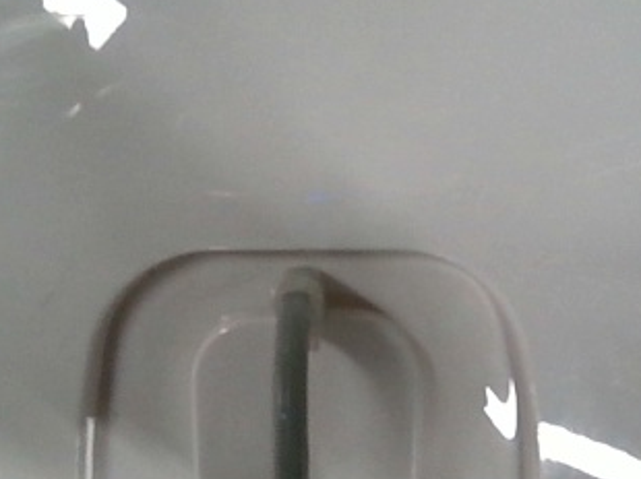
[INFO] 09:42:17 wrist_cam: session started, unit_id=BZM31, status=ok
Input: From this vantage point, how far off is point (x=555, y=418), in m? Tell me briefly.
Output: Approximately 0.159m.
Input: Depth of point (x=511, y=75) from the viewer, in m? Tell me briefly.
Output: Depth: 0.154m.
Input: How far is the thin grey handle at (x=294, y=395) from where the picture was taken, in m? Tell me briefly.
Output: It's 0.148m away.
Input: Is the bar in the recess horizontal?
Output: No, it's vertical.
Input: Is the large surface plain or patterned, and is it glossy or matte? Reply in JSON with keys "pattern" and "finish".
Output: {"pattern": "plain", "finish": "glossy"}
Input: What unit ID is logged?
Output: The logged unit ID is BZM31.
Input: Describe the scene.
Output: A smooth grey surface fills the view, with a rounded-corner recess in its lower part. A thin dark grey bar runs vertically from near the top of the recess down out of frame. Bright white reflections show at the upper left and lower right.
